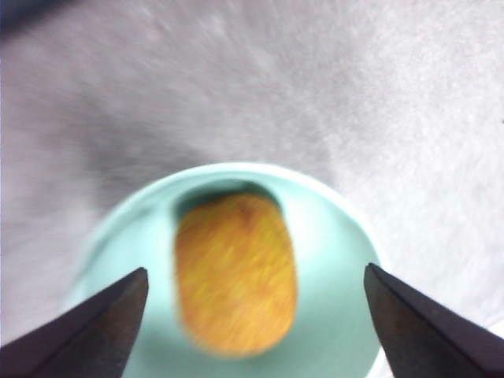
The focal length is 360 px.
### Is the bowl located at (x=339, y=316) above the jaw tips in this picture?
nope

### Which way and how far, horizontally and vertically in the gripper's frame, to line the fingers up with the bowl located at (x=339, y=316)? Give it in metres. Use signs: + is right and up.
(0.043, -0.062)

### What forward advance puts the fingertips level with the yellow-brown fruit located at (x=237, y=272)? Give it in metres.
0.017

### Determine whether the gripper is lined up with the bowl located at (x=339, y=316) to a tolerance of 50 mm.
nope

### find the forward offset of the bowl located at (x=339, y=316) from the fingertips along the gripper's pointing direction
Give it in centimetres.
5.4

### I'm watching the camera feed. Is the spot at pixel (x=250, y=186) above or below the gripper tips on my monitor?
above

